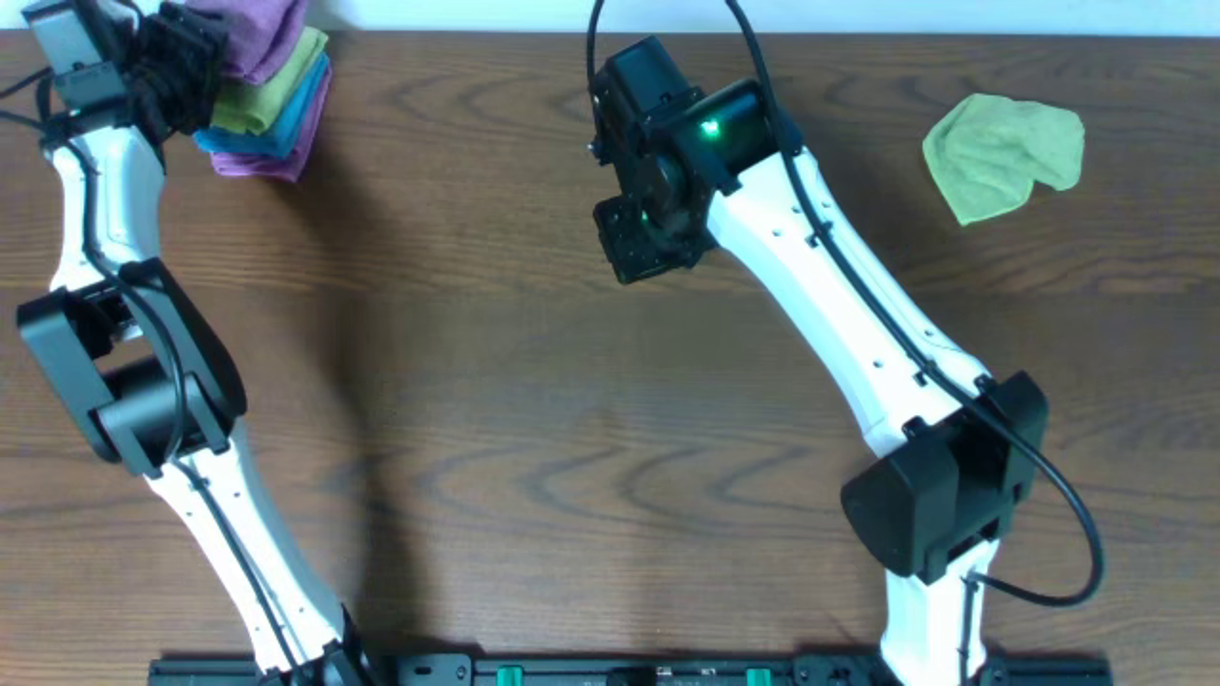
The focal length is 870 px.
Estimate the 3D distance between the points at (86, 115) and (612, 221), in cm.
41.9
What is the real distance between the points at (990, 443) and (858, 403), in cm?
8.6
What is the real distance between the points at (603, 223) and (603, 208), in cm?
1.3
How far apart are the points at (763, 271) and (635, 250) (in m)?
0.18
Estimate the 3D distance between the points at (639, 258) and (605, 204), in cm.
5.0
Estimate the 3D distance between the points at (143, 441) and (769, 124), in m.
0.46
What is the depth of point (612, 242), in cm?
67.9
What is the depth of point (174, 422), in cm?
58.2
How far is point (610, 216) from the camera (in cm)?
68.3
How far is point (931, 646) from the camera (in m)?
0.60
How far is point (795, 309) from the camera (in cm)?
51.2
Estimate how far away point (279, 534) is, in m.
0.67
